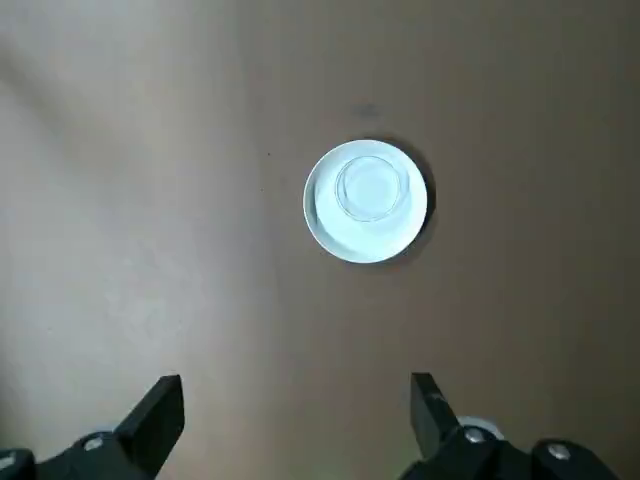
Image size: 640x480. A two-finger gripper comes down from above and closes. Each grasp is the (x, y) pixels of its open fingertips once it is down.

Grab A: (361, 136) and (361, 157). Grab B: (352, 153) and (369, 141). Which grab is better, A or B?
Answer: A

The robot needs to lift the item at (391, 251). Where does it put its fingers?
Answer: [[404, 185], [427, 175]]

